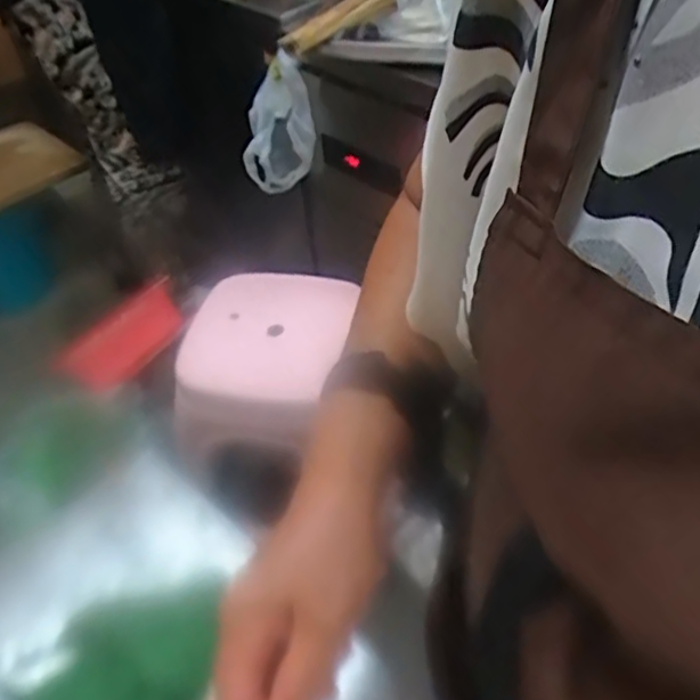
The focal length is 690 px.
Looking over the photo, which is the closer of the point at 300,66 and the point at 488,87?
the point at 488,87

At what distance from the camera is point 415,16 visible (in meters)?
1.205

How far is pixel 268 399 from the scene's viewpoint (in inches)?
47.89

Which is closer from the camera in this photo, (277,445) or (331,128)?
(277,445)

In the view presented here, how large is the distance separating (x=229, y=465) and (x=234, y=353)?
191 mm

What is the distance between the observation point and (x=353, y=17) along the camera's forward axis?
120.1cm

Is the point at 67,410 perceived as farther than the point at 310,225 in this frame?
No

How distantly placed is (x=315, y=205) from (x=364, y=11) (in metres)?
0.426

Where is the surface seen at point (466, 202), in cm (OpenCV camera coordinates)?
(5.6, -7.1, 33.3)

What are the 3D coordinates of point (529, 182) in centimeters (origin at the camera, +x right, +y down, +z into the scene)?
(6.3, -5.9, 24.2)

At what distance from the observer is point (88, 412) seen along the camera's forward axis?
1.232 metres

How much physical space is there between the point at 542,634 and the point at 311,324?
95.9 centimetres

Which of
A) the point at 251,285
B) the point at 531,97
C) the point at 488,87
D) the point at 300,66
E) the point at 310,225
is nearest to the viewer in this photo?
the point at 531,97

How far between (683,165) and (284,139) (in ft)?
4.501

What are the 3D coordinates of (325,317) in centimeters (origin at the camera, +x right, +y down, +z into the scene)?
(-4.4, -5.9, 124.9)

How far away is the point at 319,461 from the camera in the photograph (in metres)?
0.339

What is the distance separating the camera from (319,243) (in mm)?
1534

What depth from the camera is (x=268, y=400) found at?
47.93 inches

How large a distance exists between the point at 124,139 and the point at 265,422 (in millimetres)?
823

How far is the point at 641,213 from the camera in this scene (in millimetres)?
215

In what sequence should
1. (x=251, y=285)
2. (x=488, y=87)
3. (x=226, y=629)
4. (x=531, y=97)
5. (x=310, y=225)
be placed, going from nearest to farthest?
1. (x=531, y=97)
2. (x=488, y=87)
3. (x=226, y=629)
4. (x=251, y=285)
5. (x=310, y=225)

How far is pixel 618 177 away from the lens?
22.0cm
